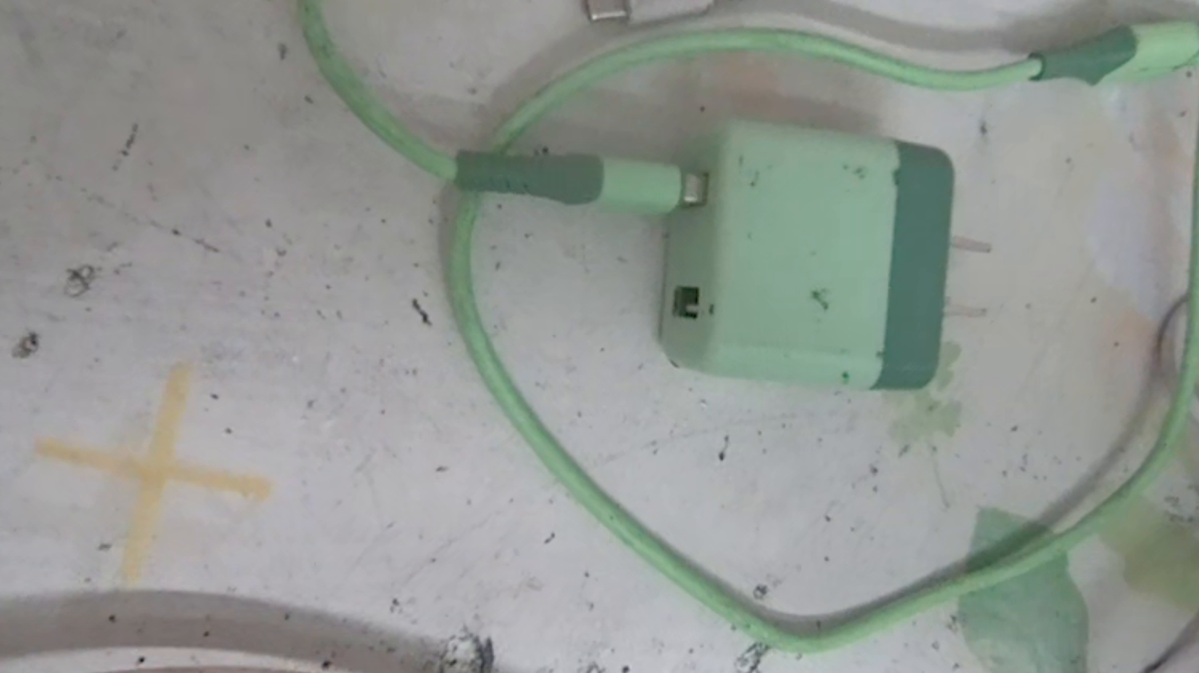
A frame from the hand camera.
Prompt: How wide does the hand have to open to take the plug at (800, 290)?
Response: ~4.9 cm.

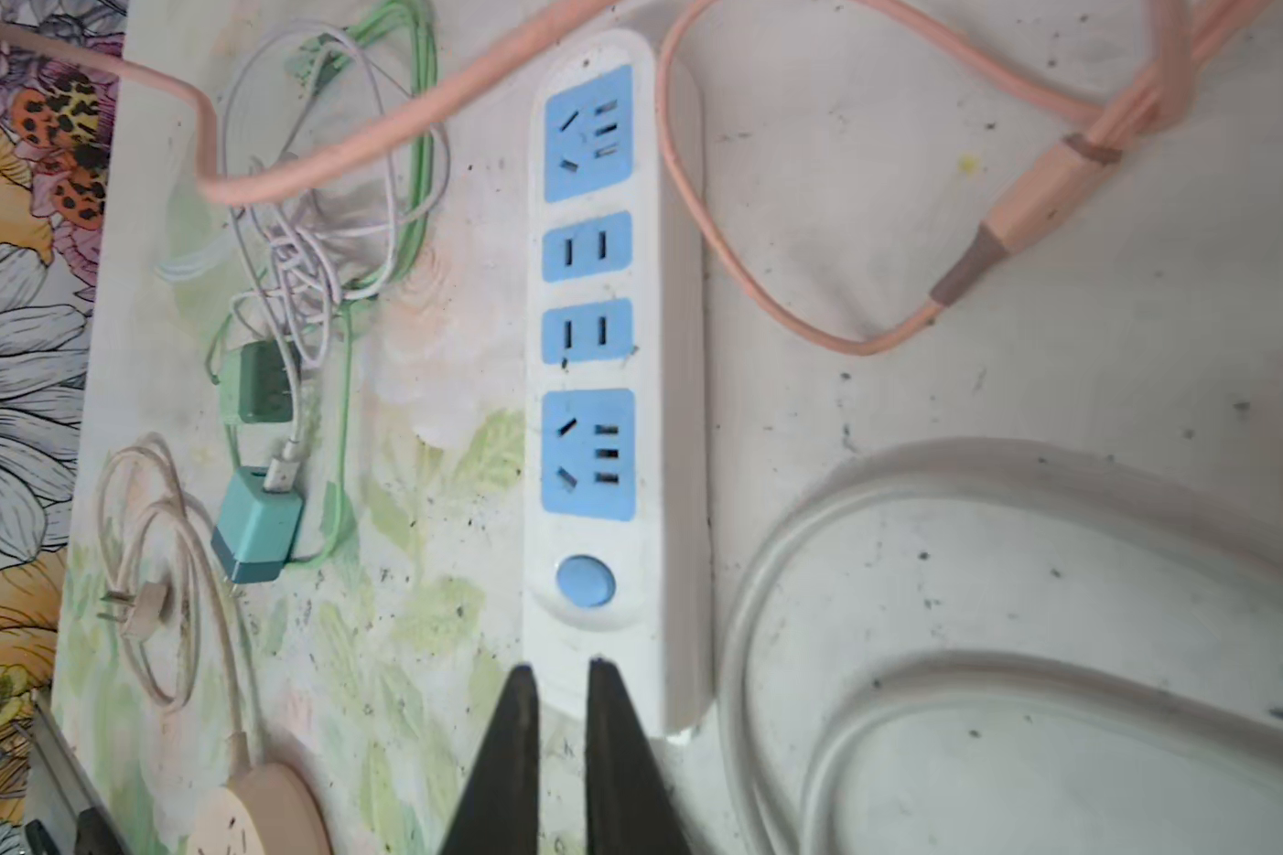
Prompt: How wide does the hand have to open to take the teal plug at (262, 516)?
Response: ~4.1 cm.

